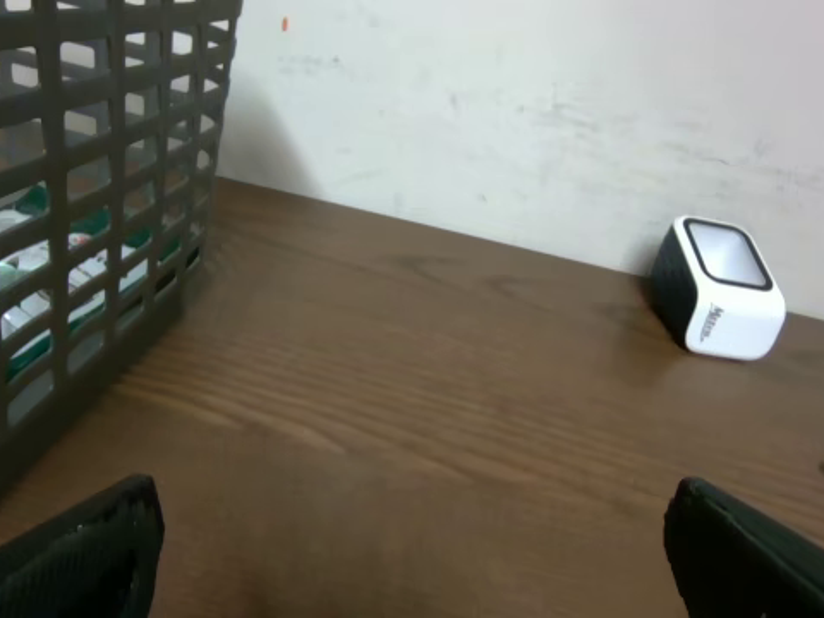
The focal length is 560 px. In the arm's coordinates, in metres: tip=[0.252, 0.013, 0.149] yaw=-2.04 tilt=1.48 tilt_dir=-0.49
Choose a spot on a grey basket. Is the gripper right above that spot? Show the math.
Grey basket: at (42, 93)
Spot straight below the gripper: below the picture
Offset right in the picture ~ -0.135 m
Offset up in the picture ~ 0.137 m
Picture right, in the arm's axes = (cos(yaw), sin(yaw)) = (cos(-2.04), sin(-2.04)) = (-0.452, -0.892)
Picture up, in the arm's axes = (-sin(yaw), cos(yaw)) = (0.892, -0.452)
Move = offset right * picture right + offset up * picture up = -0.135 * (-0.452, -0.892) + 0.137 * (0.892, -0.452) = (0.183, 0.058) m
New position = tip + move = (0.252, 0.013) + (0.183, 0.058) = (0.435, 0.071) m
Distance to move = sqrt(0.183**2 + 0.058**2) = 0.192 m
Lined up (within 0.02 m)? 0.192 >= 0.02, so no
